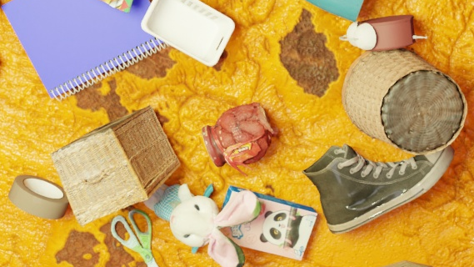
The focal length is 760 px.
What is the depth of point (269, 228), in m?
1.236
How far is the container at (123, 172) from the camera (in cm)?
115.5
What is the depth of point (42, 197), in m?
1.201
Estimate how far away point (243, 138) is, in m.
1.153
